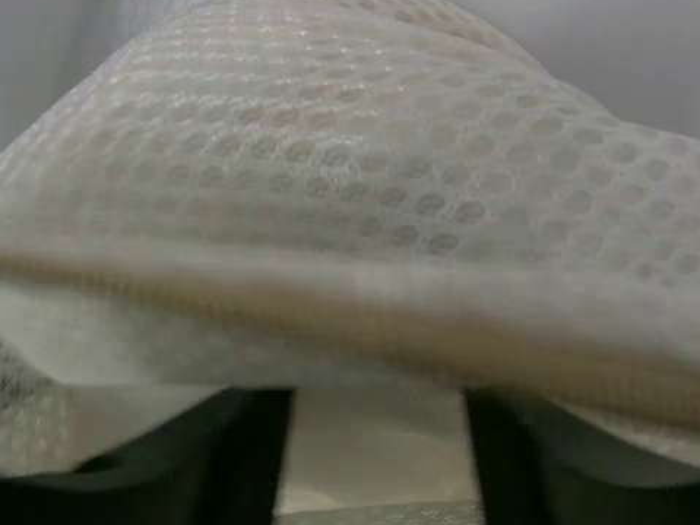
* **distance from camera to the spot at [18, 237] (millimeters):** 112
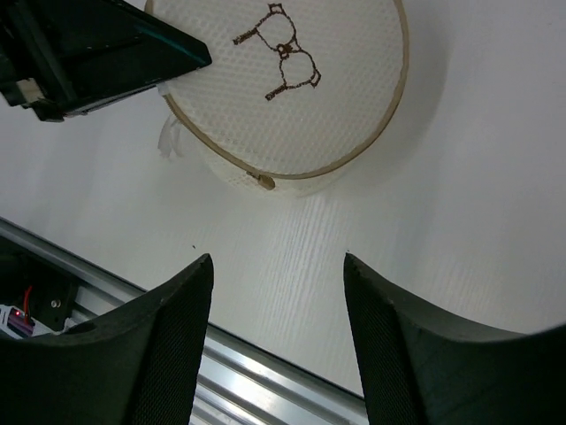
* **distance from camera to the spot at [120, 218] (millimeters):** 398
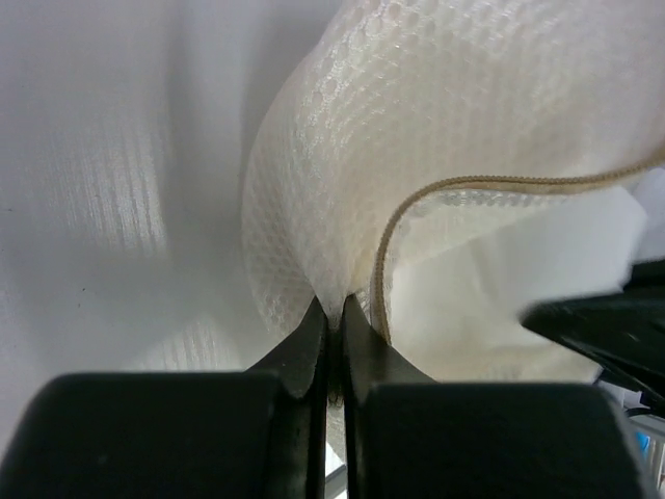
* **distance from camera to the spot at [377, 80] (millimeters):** 163
